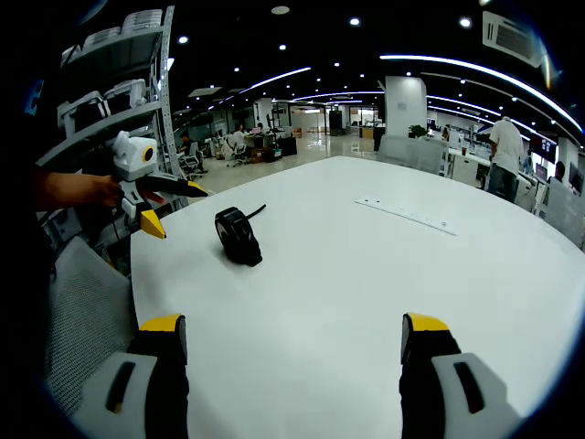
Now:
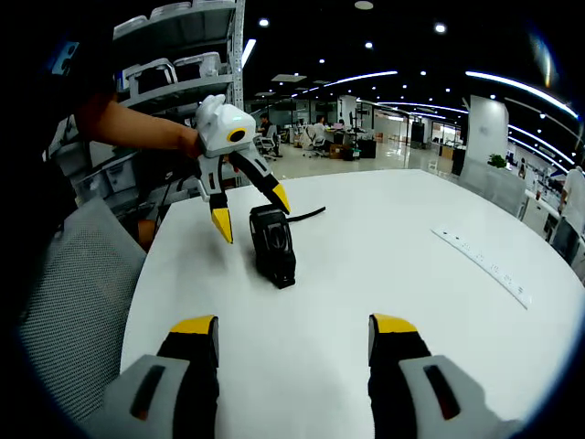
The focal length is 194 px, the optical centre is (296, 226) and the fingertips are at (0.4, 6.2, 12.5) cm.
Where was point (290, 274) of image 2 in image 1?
[257, 253]
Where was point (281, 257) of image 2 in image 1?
[247, 243]
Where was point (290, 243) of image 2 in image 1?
[251, 232]
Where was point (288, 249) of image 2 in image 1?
[251, 236]
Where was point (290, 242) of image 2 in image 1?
[251, 231]
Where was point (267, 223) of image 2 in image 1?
[233, 220]
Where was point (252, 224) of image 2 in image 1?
[220, 225]
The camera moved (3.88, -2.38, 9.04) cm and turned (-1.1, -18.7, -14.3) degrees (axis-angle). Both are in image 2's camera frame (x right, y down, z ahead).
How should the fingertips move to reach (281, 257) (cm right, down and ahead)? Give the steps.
In image 1: (247, 243)
Lens distortion: small
With the camera's turn undone = (247, 243) rotated by (1.1, 18.7, 14.3) degrees = (309, 234)
Parallax in x = 309 − 281 = 28 px
Pixels from centre = 309 − 296 = 13 px
Depth = (focal length × move right − pixels from centre × move ahead) / parallax = (194 × 3.88 − 13 × 9.04) / 28 = (752.72 − 117.52) / 28 = 635.2 / 28 = 22.7 cm
Right of the camera ≈ -1.9 cm
Down from the camera ≈ 3.7 cm
Offset = (right, down, depth) − fingertips = (-1.9, 3.7, 22.7) − (0.4, 6.2, 12.5) = (-2.3, -2.5, 10.2) cm
Would closing now pinch that exact spot? no
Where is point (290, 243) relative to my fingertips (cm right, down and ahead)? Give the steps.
In image 1: (251, 232)
Lens distortion: small
With the camera's turn undone = (251, 232) rotated by (1.1, 18.7, 14.3) degrees = (315, 225)
Parallax in x = 315 − 290 = 25 px
Pixels from centre = 315 − 296 = 19 px
Depth = (focal length × move right − pixels from centre × move ahead) / parallax = (194 × 3.88 − 19 × 9.04) / 25 = (752.72 − 171.76) / 25 = 580.96 / 25 = 23.2 cm
Right of the camera = (x − centre x) × depth / focal length = (290 − 296) × 23.2 / 194 = -0.7 cm
Down from the camera = (y − centre y) × depth / focal length = (243 − 226) × 23.2 / 194 = 2.0 cm
Offset = (right, down, depth) − fingertips = (-0.7, 2.0, 23.2) − (0.4, 6.2, 12.5) = (-1.1, -4.2, 10.7) cm
Would closing now pinch that exact spot? no
